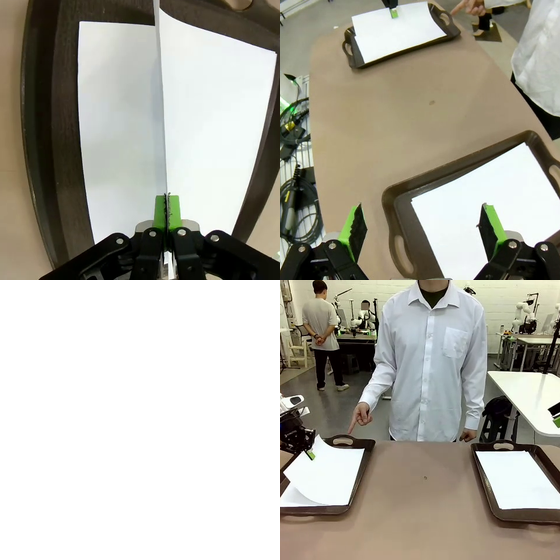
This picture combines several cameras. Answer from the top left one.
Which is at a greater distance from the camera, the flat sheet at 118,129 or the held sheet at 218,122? The held sheet.
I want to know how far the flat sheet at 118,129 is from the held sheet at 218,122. ~105 mm.
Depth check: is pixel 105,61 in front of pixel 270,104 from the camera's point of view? Yes.
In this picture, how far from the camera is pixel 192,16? ~159 mm.
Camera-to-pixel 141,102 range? ~173 mm.
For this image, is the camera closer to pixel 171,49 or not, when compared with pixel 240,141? Yes.
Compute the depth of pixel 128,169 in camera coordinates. ~195 mm.
